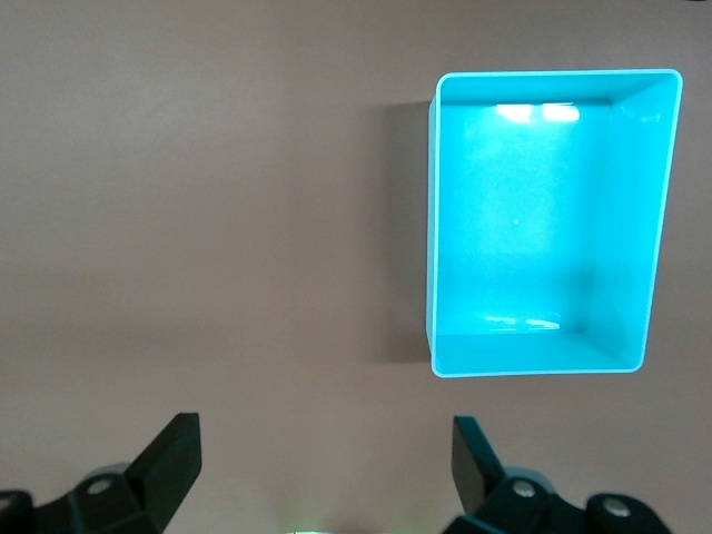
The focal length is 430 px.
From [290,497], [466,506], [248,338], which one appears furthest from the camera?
[290,497]

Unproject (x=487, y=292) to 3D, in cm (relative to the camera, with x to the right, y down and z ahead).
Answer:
(17.1, 3.1, 56.9)

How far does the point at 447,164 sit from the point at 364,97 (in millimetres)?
129

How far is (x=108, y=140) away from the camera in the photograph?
522 mm

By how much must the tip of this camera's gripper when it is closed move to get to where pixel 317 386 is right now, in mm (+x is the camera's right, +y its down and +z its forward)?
(-46, 104, 435)

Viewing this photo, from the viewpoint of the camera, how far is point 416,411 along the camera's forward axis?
1.994 ft

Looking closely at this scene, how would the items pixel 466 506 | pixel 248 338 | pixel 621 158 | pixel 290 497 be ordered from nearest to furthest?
pixel 466 506 < pixel 621 158 < pixel 248 338 < pixel 290 497

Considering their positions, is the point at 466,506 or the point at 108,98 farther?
the point at 108,98

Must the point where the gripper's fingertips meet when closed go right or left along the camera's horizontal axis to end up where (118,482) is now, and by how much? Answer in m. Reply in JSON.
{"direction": "left", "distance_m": 0.050}

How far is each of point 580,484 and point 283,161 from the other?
630mm

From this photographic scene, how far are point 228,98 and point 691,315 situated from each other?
665mm

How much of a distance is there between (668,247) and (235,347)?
23.12 inches

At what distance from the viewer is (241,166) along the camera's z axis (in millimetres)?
531

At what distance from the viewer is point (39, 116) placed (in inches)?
20.27

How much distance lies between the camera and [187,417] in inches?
5.58

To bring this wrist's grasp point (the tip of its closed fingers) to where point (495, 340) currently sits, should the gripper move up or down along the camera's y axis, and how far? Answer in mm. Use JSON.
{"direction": "down", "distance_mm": 35}

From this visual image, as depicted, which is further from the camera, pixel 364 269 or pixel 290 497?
pixel 290 497

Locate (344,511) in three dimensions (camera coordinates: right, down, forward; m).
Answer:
(-0.022, 0.366, 0.645)

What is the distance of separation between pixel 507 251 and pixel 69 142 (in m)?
0.56

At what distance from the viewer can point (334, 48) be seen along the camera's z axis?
19.76 inches

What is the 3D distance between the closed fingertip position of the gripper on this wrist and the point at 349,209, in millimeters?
403

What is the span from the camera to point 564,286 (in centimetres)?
56.8

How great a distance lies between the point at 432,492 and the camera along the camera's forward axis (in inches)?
25.14

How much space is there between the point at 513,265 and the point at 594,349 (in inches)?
5.62

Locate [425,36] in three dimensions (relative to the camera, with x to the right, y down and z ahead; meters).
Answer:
(0.078, -0.272, 0.500)

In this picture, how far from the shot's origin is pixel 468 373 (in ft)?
1.58

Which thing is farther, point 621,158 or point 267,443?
point 267,443
